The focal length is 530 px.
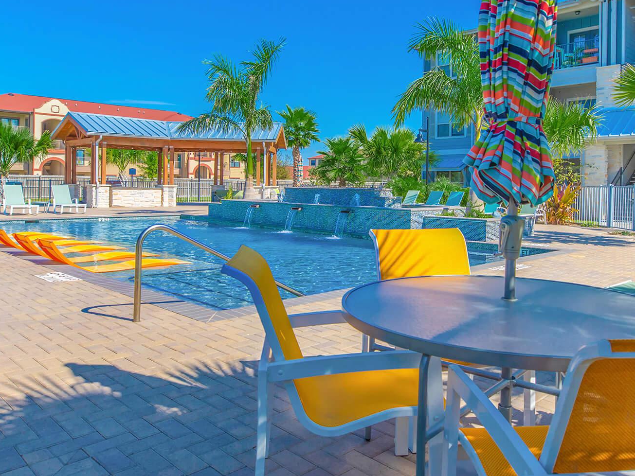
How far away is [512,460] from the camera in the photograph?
1406mm

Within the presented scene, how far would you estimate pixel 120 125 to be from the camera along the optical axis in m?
25.6

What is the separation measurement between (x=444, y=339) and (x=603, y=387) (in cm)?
66

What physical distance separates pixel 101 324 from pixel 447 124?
25.2m

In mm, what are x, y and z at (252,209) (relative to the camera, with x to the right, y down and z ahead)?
(-2145, -1037, 18365)

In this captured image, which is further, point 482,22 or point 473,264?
point 473,264

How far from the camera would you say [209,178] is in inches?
2562

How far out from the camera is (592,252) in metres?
10.3

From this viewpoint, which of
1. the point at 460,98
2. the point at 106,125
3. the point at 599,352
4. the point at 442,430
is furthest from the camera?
the point at 106,125

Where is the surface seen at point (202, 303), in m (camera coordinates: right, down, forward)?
(-1.24, 0.70, 6.07)

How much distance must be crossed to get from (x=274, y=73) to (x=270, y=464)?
20276mm

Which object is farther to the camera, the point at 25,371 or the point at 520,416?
the point at 25,371

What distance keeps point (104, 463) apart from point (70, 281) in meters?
5.15

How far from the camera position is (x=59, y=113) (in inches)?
2237

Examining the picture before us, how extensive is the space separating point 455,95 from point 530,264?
724 centimetres

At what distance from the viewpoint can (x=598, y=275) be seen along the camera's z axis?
757 centimetres

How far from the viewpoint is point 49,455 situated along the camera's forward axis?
2840 mm

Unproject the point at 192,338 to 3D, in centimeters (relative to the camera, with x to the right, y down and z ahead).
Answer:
(-105, 84, 477)

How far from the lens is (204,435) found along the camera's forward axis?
9.83ft

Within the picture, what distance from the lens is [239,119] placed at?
22121 millimetres

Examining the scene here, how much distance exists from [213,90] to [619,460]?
2181cm

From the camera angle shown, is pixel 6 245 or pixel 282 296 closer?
pixel 282 296

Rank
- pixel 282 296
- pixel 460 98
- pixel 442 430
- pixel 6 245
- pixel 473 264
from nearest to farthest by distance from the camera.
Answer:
pixel 442 430 → pixel 282 296 → pixel 473 264 → pixel 6 245 → pixel 460 98
